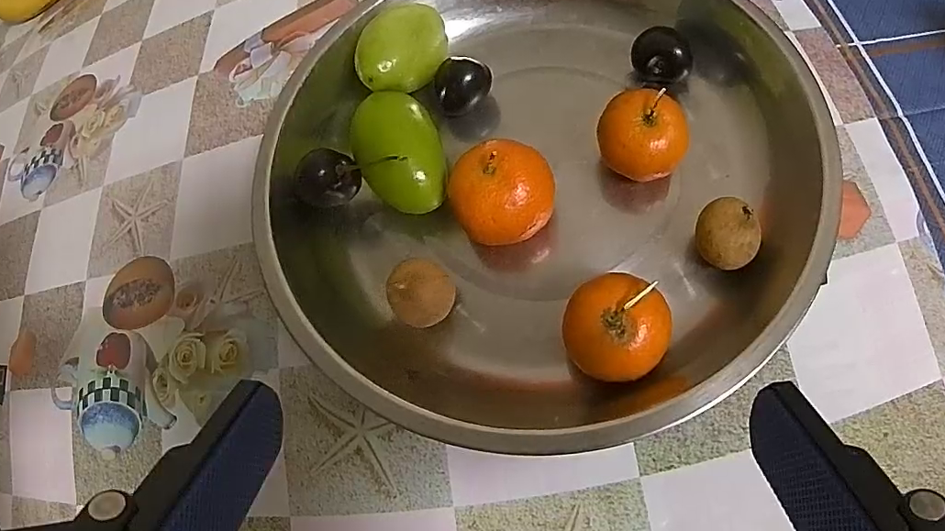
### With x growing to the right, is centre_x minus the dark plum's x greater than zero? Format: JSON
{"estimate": "yes"}

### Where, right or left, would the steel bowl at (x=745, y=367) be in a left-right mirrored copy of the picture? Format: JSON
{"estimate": "left"}

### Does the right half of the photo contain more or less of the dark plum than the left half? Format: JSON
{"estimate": "less"}

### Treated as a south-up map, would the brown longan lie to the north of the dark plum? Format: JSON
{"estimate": "yes"}

